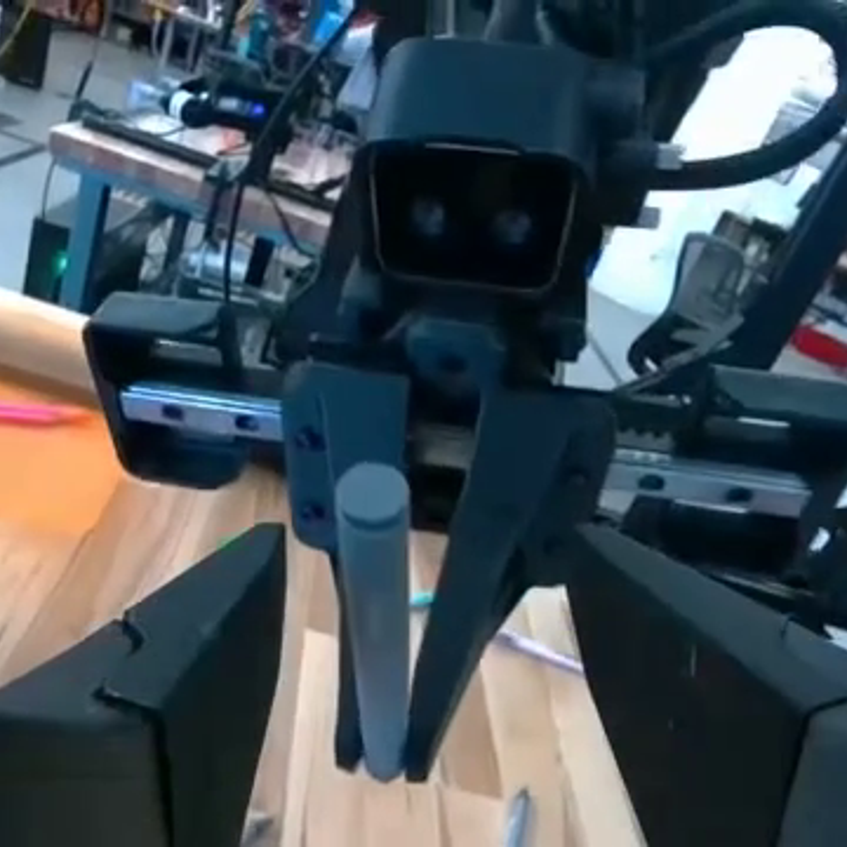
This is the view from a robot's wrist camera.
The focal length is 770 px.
Can you confirm the short grey round-ended stick located at (x=370, y=485) lies to the right of the end effector? Write 1 for yes and 0 for no. 0
In the wrist-mounted camera's frame, is an up or a down shift needed to point at the short grey round-ended stick located at (x=370, y=485)? up
